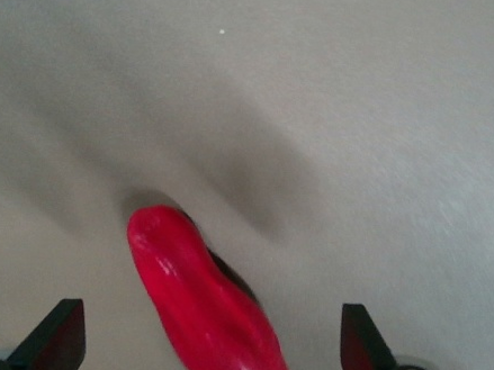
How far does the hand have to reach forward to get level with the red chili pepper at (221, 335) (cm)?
1.3 centimetres
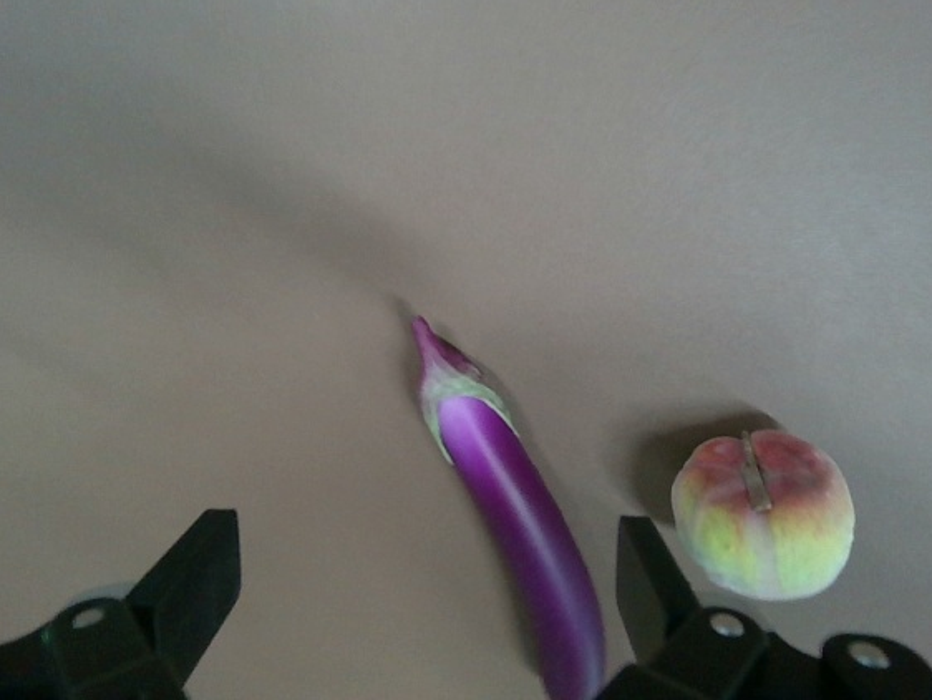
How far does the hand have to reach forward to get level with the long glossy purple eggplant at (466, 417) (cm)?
13.4 centimetres
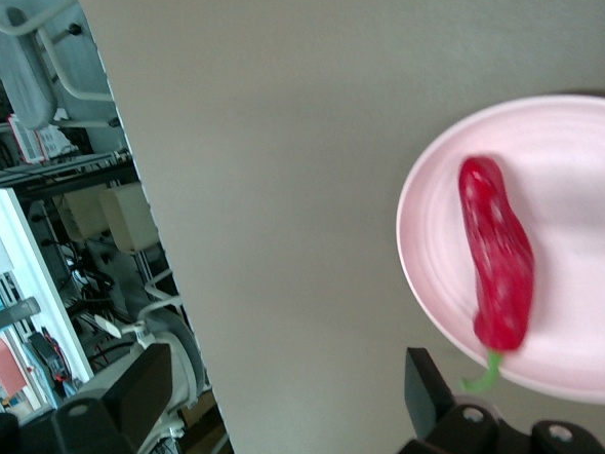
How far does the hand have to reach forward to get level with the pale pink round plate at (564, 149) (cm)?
7.5 centimetres
